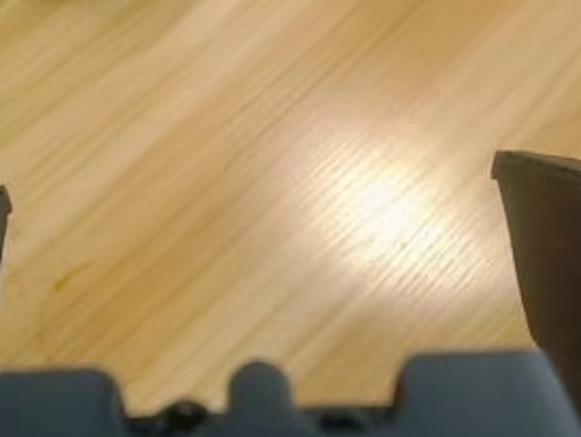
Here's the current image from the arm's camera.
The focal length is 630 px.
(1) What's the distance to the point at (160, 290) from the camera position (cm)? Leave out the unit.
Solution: 28.7
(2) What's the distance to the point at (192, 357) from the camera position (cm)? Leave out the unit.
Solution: 28.7
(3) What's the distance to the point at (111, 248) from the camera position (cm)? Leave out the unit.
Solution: 28.3
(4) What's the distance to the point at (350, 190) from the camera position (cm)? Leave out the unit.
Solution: 31.4
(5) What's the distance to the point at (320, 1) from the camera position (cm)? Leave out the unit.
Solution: 32.1
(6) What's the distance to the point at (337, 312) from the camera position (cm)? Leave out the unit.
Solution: 30.5
